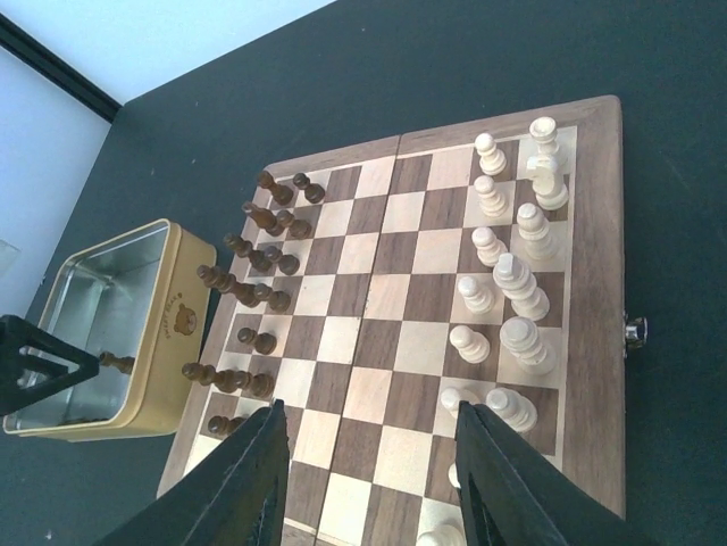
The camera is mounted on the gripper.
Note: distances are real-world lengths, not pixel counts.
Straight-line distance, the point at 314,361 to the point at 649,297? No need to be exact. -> 195 mm
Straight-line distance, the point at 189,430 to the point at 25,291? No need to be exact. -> 523 mm
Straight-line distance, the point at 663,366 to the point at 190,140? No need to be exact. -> 551 mm
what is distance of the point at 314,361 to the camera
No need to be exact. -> 290 mm
